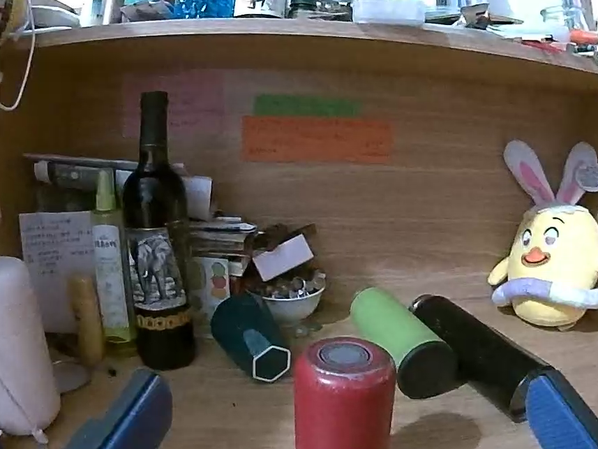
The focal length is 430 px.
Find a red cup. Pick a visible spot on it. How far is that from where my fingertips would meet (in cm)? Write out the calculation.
Where the fingertips would meet: at (350, 365), depth ≈ 13.1 cm
Red cup: at (342, 426), depth ≈ 23.0 cm
Ahead = object depth − fingertip depth = 23.0 − 13.1 = 9.9 cm
Right of the fingertips ≈ -0.5 cm
Down from the fingertips ≈ 6.3 cm
Straight-line distance = √(ahead² + right² + down²) = √(9.9² + (-0.5)² + 6.3²) = 11.7 cm
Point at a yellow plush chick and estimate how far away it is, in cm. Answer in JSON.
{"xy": [557, 269], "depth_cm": 53.8}
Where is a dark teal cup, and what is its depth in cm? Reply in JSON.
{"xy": [252, 341], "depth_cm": 42.8}
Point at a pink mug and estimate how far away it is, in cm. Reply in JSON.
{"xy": [1, 341], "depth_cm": 25.8}
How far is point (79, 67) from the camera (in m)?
0.442
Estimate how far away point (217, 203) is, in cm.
59.9
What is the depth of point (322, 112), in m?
0.584
